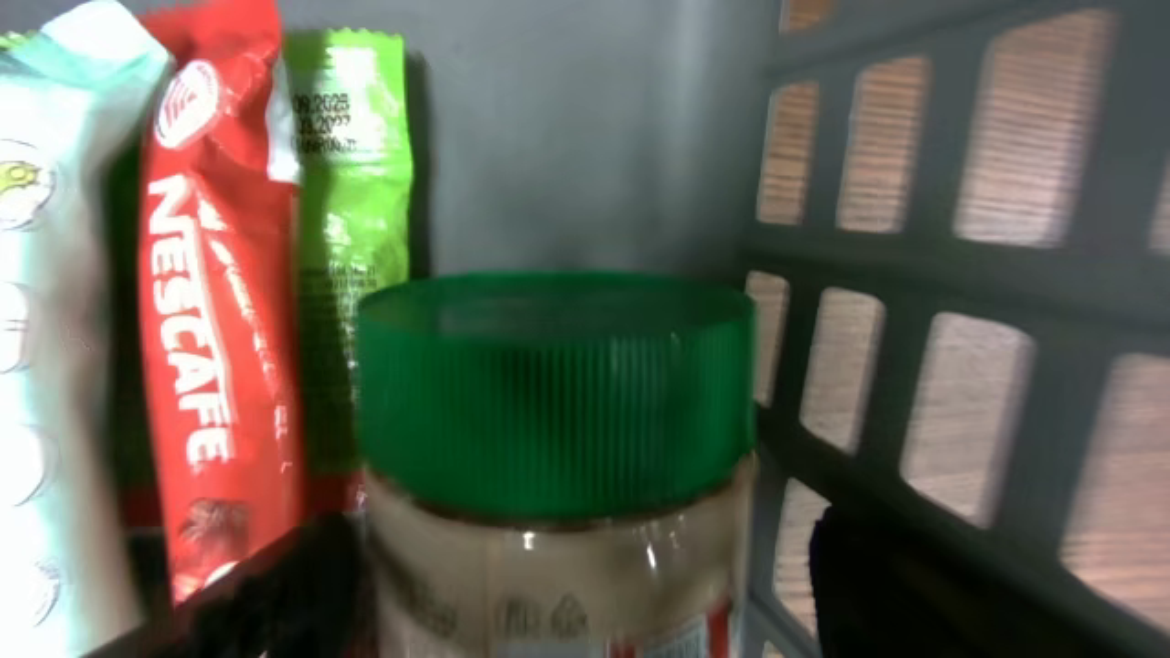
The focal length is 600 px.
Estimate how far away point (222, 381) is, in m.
0.098
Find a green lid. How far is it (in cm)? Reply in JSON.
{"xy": [554, 384], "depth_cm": 7.4}
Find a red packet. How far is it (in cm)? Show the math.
Position in the image: (222, 170)
Edge pixels: (139, 302), (291, 300)
Apparent size = √((291 − 139)² + (302 − 300)²) = 152 px
True size ≈ 2.4 cm
Distance = focal length × true size / apparent size = 600 × 2.4 / 152 = 9.5 cm
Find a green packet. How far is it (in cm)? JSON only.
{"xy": [348, 63], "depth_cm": 11.1}
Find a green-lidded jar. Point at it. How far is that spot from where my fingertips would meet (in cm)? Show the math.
Where the fingertips would meet: pixel (580, 541), depth ≈ 9.5 cm
Green-lidded jar: pixel (558, 426), depth ≈ 7.5 cm
Ahead = object depth − fingertip depth = 7.5 − 9.5 = -2.0 cm
Right of the fingertips ≈ -0.3 cm
Down from the fingertips ≈ -2.2 cm
Straight-line distance = √(ahead² + right² + down²) = √((-2.0)² + (-0.3)² + (-2.2)²) = 3.0 cm
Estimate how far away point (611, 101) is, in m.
0.126
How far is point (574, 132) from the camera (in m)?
0.126
